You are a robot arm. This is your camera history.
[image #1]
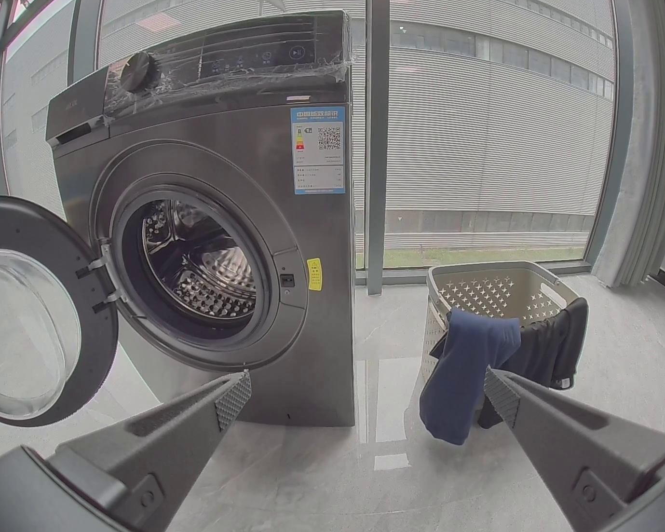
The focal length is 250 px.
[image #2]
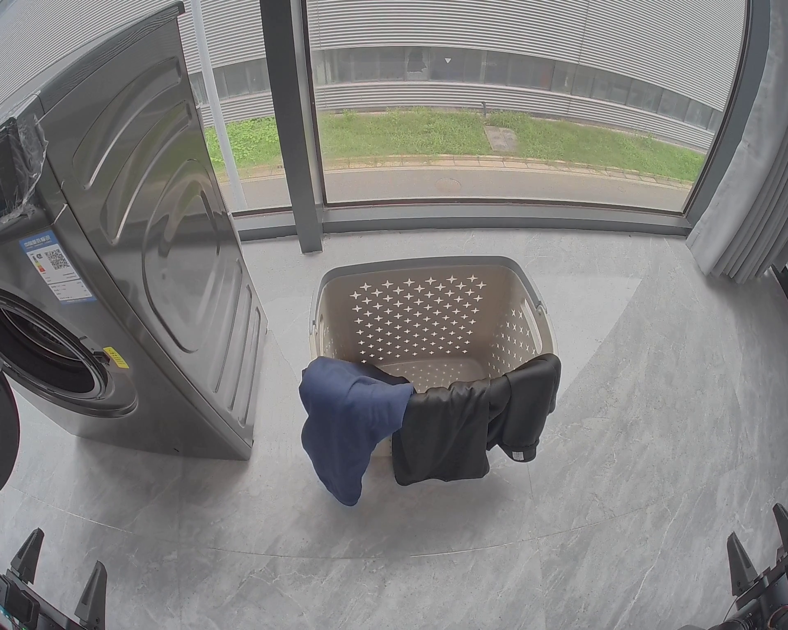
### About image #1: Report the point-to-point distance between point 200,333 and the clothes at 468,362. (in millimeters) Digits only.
543

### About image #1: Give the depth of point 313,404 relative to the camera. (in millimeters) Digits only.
544

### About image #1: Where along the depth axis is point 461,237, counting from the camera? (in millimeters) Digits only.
1165

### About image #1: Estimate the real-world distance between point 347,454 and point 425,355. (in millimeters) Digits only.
355

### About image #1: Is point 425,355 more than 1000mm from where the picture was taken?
No

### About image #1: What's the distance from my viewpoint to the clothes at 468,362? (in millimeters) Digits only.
417

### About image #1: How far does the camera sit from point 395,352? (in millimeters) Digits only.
838

